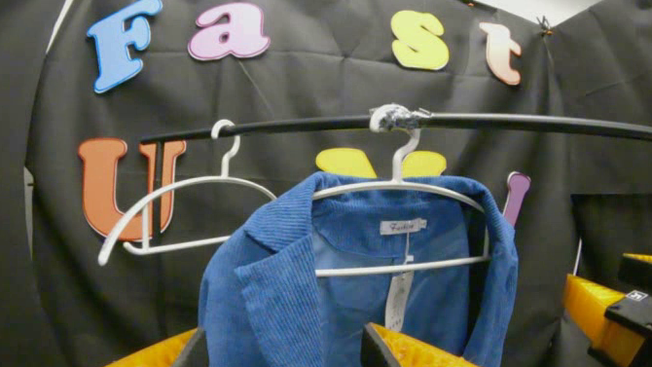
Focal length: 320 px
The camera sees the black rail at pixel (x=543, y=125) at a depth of 239 millimetres.
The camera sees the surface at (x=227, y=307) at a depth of 236 millimetres.
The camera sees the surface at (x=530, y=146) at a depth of 741 millimetres.
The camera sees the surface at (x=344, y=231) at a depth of 299 millimetres.
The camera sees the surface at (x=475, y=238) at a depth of 316 millimetres.
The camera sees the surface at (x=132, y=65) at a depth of 639 millimetres.
